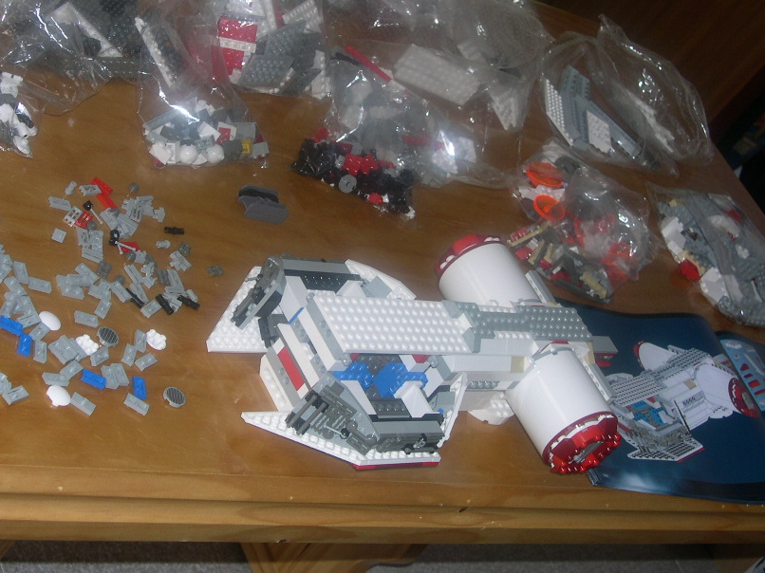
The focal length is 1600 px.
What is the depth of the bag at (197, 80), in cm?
130.8
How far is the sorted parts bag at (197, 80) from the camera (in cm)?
130.8
